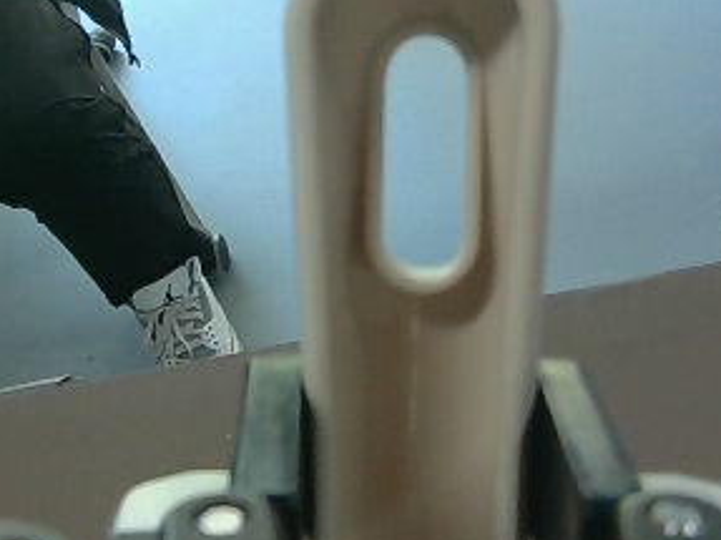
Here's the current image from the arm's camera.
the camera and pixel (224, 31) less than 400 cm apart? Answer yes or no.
Yes

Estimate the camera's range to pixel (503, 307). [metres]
0.144

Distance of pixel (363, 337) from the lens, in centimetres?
15.0

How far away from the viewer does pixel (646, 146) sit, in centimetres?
158.9

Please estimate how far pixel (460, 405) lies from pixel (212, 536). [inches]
2.1

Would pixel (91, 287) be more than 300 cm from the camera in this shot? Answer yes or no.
No

